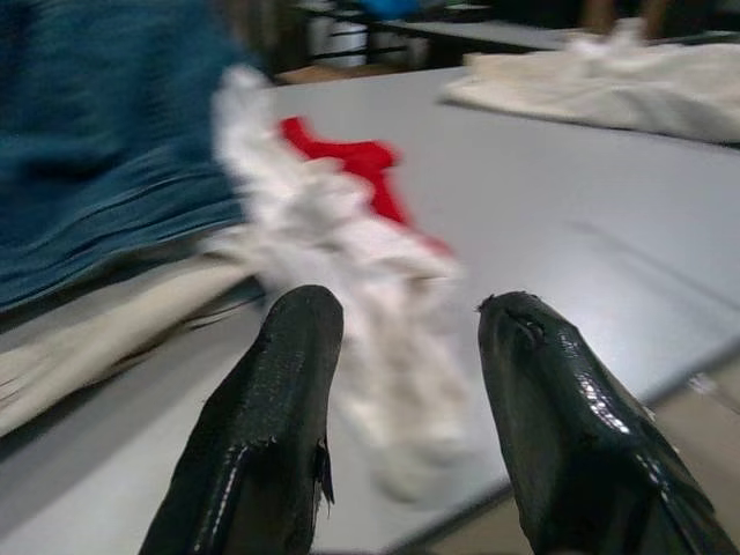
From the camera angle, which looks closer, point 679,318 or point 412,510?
point 412,510

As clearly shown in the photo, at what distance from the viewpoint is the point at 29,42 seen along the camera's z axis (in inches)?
10.34

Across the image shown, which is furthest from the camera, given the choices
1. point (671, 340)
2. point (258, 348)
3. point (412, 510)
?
point (671, 340)

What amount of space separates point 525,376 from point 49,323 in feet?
0.677

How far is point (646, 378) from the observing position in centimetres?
25.1

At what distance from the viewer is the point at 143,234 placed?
206 millimetres

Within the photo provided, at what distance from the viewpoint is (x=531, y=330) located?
0.249ft

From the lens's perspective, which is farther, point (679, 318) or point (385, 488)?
point (679, 318)

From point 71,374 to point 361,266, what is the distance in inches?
5.45

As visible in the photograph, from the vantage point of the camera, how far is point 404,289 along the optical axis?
0.245m

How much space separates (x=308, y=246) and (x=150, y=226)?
0.080 m

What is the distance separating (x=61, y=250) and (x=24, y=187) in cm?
4.2

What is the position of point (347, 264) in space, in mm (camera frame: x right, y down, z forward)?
(-11, -6, 251)

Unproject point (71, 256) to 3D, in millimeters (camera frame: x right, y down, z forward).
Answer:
(-127, -8, 200)

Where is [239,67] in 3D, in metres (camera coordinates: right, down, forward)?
(-0.103, -0.168, 0.375)

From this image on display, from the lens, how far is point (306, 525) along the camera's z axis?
0.241ft

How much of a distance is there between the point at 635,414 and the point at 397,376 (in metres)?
0.155

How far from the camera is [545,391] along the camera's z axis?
6.7 centimetres

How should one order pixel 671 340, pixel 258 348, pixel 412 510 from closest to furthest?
1. pixel 258 348
2. pixel 412 510
3. pixel 671 340

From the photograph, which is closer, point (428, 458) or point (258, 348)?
point (258, 348)

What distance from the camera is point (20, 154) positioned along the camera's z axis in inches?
8.83

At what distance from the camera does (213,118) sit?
0.333 metres

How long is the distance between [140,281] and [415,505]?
153 millimetres
